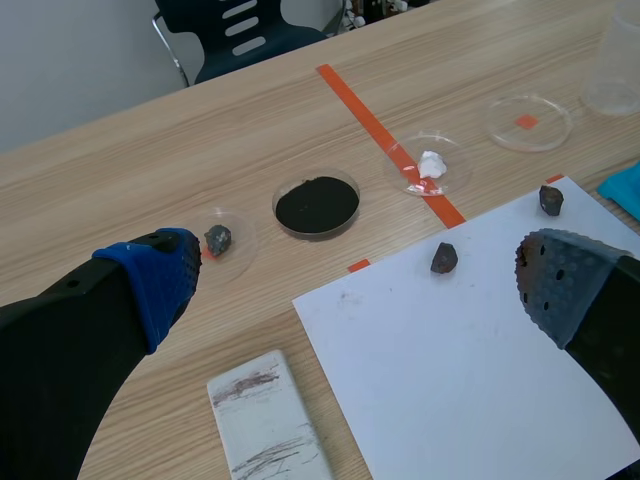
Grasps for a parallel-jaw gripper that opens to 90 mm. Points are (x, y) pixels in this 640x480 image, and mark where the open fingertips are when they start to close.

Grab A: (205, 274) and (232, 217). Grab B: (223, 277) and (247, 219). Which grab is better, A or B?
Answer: A

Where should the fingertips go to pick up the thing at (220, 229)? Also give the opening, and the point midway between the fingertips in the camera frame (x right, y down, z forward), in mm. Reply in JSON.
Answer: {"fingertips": [[197, 232], [244, 257]], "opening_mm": 63, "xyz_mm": [-101, -3, 384]}

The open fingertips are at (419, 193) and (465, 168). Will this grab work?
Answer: No

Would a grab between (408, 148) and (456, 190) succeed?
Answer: Yes

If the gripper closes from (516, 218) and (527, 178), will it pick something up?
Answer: No

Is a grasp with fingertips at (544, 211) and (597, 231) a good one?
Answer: No

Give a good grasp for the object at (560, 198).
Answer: [[523, 195], [573, 213]]

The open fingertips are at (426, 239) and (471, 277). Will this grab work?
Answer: Yes

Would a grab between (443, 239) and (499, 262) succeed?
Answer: No

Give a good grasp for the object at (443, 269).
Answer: [[423, 254], [467, 271]]

